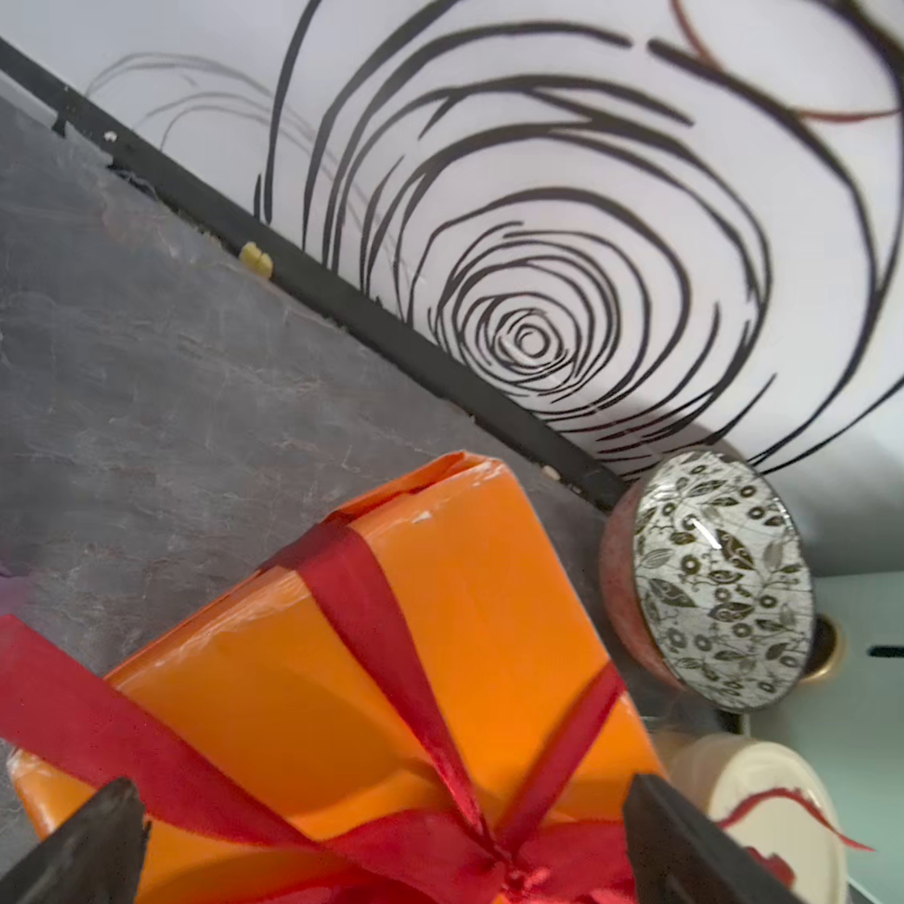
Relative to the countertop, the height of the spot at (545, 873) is twelve centimetres.
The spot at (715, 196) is twelve centimetres above the countertop.
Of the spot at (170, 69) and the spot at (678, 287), the spot at (170, 69) is lower.
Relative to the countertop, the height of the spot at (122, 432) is zero centimetres.
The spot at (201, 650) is ten centimetres above the countertop.
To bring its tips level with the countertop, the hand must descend fourteen centimetres.
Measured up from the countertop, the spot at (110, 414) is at zero centimetres.
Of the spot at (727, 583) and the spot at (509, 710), the spot at (727, 583) is lower.
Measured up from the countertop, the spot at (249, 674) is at eleven centimetres.
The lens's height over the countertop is twenty-four centimetres.
